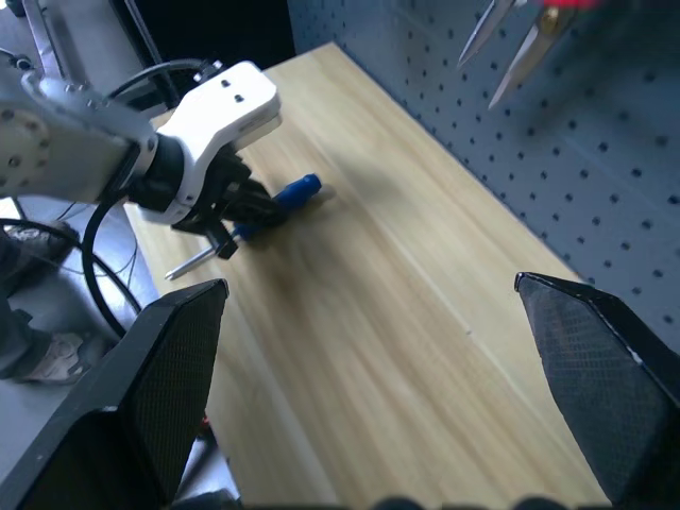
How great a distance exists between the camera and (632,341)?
6.8 centimetres

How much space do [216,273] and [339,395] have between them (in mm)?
151

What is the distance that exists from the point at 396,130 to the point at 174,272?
267 mm

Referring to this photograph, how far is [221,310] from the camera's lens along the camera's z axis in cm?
10.7

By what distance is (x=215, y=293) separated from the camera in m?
0.101

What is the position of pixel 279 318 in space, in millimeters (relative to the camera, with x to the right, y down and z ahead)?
(-45, 52, 342)

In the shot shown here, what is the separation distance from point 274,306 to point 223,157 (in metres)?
0.129

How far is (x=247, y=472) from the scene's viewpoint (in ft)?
0.937

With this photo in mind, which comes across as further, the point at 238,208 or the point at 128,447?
the point at 238,208

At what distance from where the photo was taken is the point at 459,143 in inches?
15.35

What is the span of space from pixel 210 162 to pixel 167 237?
0.484 ft

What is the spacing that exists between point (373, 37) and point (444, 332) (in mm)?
320

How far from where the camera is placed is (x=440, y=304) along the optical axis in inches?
13.20

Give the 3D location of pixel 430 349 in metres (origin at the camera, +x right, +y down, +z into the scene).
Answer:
(0.073, 0.072, 0.317)

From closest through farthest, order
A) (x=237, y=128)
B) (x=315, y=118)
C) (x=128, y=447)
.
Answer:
(x=128, y=447), (x=237, y=128), (x=315, y=118)

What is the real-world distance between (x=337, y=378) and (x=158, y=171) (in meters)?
0.190

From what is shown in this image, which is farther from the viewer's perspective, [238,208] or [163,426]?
[238,208]

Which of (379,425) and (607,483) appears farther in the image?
(379,425)

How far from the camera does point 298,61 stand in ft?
1.725

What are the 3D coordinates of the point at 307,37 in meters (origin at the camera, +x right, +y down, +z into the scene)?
(-0.040, -0.319, 0.616)

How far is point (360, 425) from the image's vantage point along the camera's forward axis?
0.966 feet

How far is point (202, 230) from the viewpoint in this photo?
1.026 feet

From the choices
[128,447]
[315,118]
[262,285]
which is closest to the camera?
[128,447]
